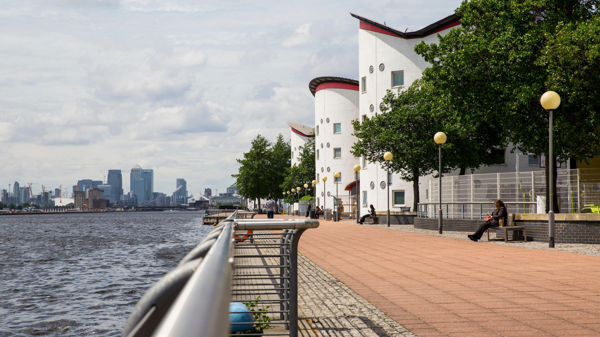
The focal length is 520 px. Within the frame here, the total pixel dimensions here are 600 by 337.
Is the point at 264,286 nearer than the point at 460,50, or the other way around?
the point at 264,286

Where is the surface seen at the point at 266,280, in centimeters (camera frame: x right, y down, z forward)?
(-57, 191, 880)

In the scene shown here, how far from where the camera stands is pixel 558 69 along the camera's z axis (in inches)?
786

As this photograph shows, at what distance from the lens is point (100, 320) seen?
11.9 m

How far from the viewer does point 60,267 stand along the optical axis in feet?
73.9

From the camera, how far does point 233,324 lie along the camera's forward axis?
3867mm

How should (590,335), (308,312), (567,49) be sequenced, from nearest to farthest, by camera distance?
(590,335), (308,312), (567,49)

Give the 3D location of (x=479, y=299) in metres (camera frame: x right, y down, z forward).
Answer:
(2.45, 1.79, 7.07)

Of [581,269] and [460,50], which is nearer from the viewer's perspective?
[581,269]

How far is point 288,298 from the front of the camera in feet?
17.5

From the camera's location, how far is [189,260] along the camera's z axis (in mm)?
1583

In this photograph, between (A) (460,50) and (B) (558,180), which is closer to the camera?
(B) (558,180)

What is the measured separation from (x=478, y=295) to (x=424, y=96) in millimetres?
29227

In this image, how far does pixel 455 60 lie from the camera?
2414cm

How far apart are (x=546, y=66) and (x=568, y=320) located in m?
18.2

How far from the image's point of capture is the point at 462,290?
25.6 ft

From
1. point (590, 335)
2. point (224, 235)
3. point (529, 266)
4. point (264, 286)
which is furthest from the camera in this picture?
point (529, 266)

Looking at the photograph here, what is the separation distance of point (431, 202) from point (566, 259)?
13840mm

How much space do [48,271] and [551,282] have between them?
19562mm

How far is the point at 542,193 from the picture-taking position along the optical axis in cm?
2062

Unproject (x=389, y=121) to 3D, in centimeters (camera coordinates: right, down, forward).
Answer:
(614, -322, 3531)

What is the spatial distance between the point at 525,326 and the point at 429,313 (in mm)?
1104

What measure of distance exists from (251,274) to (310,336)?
887mm
